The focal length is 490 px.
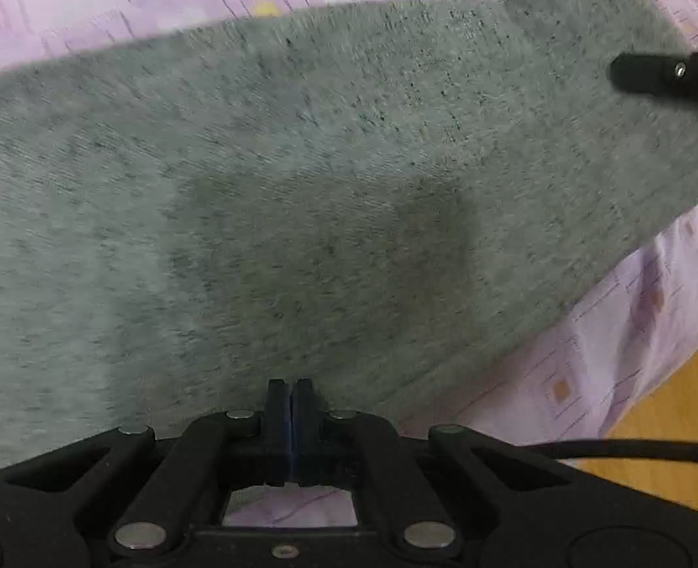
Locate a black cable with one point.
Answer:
[677,450]

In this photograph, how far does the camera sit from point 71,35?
16.8cm

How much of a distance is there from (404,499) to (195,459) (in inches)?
1.47

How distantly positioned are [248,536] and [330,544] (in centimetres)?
1.1

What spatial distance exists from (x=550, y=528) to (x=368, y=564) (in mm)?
28

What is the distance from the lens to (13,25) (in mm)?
160

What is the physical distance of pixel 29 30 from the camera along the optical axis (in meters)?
0.162

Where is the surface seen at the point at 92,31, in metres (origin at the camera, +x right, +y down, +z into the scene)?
(-0.106, -0.109, 0.171)

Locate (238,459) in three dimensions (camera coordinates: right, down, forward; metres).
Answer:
(-0.022, 0.037, 0.097)

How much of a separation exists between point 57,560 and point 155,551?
0.014 m

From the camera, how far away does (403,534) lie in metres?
0.059

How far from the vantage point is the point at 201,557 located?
5.5 centimetres

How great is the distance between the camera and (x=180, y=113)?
16.2 centimetres

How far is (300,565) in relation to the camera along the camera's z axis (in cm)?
5.5

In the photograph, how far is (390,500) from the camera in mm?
69
